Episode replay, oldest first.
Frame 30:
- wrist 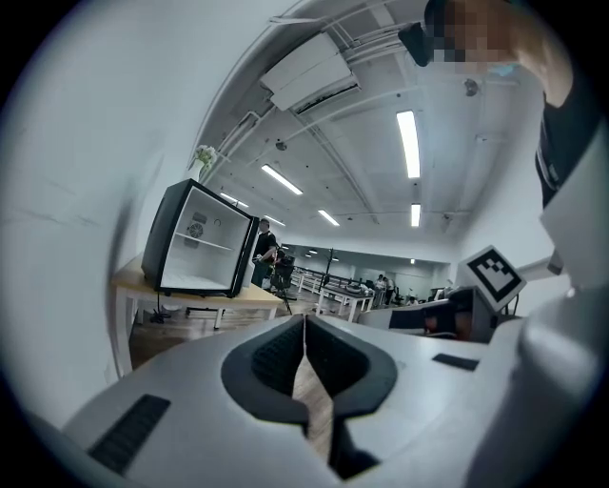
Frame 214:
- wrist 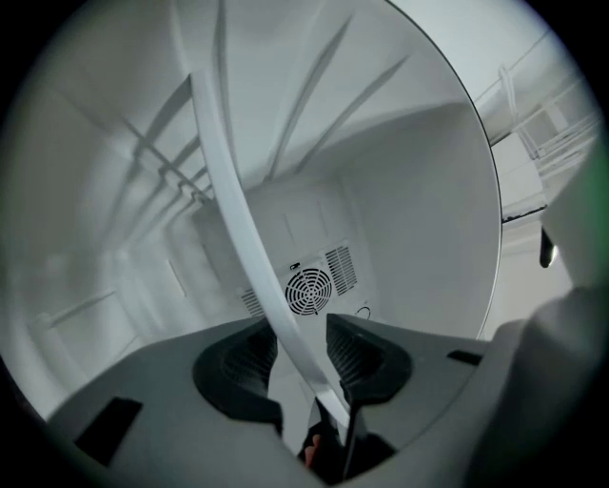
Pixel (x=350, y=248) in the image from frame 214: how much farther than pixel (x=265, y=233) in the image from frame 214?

About 0.05 m further away.

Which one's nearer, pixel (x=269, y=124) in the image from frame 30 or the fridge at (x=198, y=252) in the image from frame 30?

The fridge at (x=198, y=252) in the image from frame 30 is nearer.

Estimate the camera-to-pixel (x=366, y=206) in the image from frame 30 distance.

About 4.50 m.

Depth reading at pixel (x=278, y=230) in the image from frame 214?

Roughly 0.22 m from the viewpoint.

